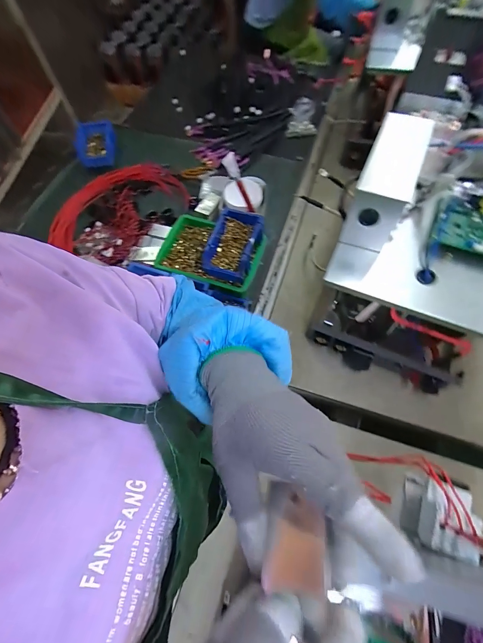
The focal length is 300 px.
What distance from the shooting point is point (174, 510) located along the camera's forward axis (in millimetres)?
256

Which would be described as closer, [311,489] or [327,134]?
[311,489]

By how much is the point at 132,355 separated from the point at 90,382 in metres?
0.042

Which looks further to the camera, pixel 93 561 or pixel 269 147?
pixel 269 147

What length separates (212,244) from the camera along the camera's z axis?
2.369ft

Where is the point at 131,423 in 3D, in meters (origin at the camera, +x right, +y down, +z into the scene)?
(-0.086, 0.081, 0.237)

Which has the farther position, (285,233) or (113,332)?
(285,233)

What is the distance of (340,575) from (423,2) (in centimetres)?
114.3

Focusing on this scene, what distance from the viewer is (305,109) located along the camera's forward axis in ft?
3.537

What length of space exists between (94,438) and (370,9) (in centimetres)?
141.5

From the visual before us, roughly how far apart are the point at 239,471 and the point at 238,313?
0.125m

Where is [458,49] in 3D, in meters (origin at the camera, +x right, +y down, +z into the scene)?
(0.461, -0.579, 0.639)

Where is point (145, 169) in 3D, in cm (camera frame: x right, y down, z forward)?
(-29.9, -47.4, 93.6)

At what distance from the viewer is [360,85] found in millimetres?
1120

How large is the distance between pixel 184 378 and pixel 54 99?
223.1 cm

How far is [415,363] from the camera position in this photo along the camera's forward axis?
1.966 ft

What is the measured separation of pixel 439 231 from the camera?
484mm

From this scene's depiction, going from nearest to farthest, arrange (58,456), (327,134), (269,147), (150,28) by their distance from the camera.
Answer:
(58,456), (269,147), (327,134), (150,28)

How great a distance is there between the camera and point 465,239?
45.7cm

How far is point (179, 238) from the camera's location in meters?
0.803

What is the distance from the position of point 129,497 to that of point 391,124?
601 millimetres

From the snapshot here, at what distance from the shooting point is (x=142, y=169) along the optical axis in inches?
36.87

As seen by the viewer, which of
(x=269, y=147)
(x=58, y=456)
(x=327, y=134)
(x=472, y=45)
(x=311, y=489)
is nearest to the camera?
(x=311, y=489)
